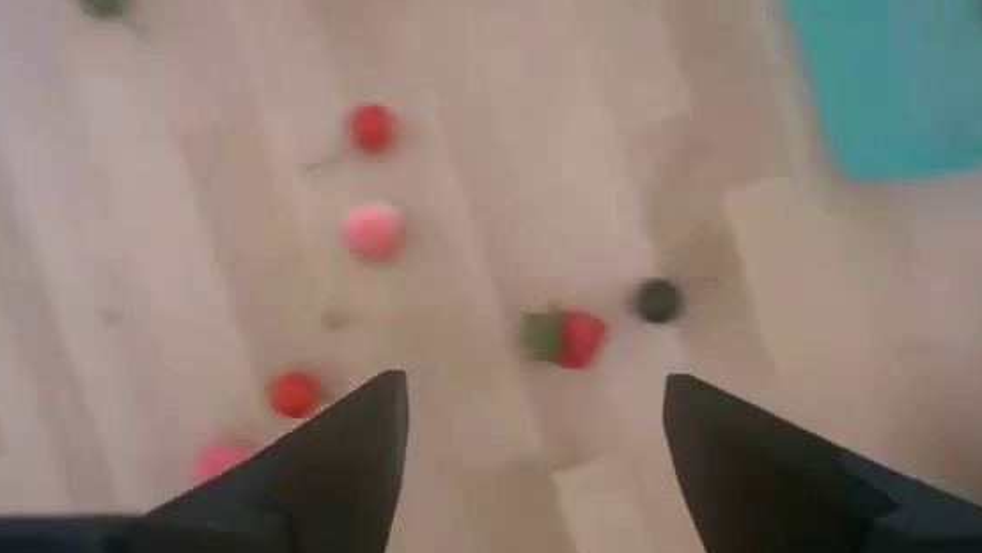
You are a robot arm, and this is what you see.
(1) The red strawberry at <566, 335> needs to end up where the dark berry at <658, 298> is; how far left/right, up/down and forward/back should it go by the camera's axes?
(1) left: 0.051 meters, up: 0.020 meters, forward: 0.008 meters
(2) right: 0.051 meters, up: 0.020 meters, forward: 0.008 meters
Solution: 2
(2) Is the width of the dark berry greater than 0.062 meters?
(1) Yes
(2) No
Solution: 2
